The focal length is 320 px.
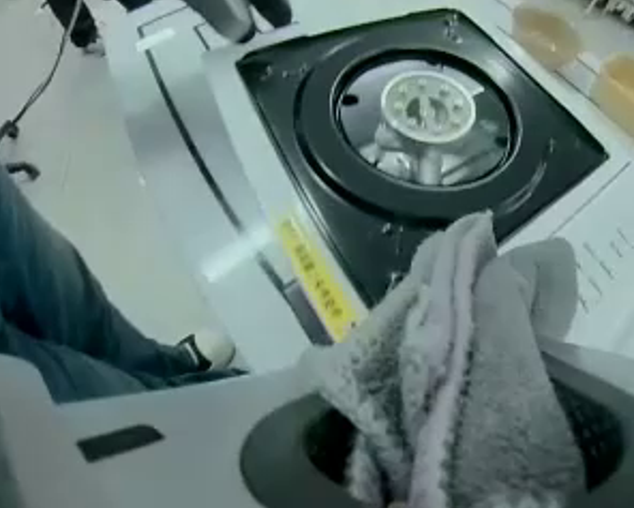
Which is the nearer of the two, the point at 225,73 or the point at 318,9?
the point at 225,73

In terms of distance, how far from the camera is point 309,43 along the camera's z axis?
24.1cm

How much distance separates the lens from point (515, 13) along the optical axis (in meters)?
0.30

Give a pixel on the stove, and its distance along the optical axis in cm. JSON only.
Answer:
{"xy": [410, 118], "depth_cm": 20.9}

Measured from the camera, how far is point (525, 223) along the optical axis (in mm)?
170

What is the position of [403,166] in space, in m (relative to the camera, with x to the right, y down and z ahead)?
(0.053, -0.056, 0.200)

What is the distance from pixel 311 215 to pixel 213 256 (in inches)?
4.84

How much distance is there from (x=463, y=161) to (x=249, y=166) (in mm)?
138

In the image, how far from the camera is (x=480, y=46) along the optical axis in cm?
22.6

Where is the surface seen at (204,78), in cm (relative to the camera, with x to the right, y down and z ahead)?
(-14.0, -18.6, 35.6)

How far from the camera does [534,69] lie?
20.8cm

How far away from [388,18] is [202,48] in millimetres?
246

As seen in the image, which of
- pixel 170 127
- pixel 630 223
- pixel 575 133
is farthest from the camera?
pixel 170 127

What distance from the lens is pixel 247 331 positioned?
10.17 inches

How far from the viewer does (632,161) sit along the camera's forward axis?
0.551ft

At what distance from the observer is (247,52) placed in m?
0.24

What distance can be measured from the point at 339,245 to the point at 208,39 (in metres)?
0.36

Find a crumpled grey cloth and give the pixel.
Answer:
(450, 393)
